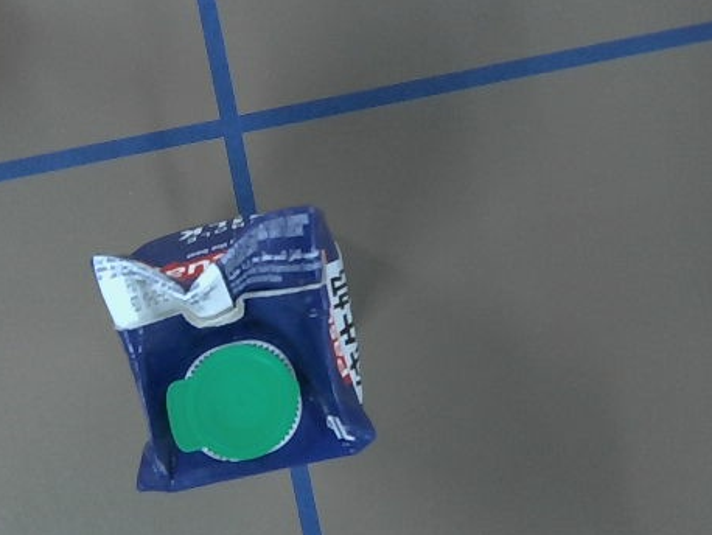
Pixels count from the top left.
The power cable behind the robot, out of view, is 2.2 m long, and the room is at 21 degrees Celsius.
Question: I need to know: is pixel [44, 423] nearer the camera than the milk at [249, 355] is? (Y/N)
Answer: N

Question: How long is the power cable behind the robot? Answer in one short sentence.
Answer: The power cable is 2.2 m long.

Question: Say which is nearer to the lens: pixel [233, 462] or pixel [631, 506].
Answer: pixel [233, 462]

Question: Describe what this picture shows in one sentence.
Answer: The picture looks down on a dark blue drink carton with a round green cap, standing on a grey surface marked with crossing blue lines.

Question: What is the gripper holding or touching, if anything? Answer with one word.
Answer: Nothing

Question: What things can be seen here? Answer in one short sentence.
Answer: A dark blue carton with a green cap and a grey surface with blue lines.

